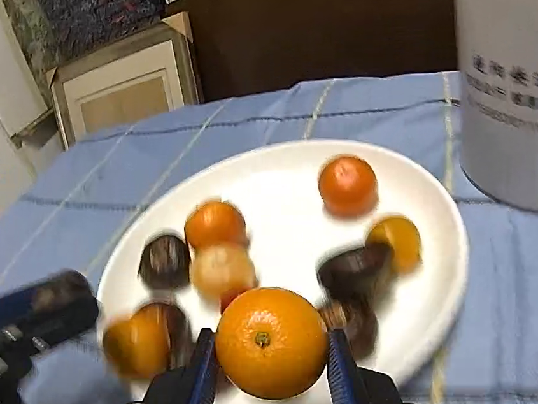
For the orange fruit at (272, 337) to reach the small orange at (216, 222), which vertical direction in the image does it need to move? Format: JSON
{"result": "up"}

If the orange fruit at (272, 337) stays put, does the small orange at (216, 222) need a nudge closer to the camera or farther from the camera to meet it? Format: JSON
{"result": "closer"}

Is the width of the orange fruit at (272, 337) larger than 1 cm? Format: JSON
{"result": true}

